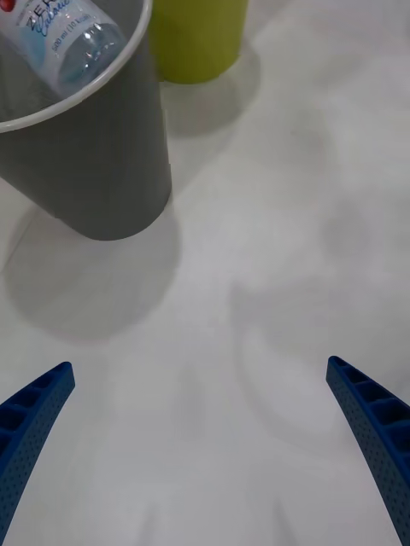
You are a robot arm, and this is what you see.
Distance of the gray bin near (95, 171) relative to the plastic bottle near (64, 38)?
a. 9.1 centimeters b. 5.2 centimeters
a

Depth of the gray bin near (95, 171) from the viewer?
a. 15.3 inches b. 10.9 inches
b

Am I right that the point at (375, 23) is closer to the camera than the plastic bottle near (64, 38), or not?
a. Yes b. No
b

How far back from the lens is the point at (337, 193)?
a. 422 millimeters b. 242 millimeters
a

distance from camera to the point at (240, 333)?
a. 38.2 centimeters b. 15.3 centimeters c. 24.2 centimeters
a

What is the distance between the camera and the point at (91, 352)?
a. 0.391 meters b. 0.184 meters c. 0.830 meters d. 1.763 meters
a

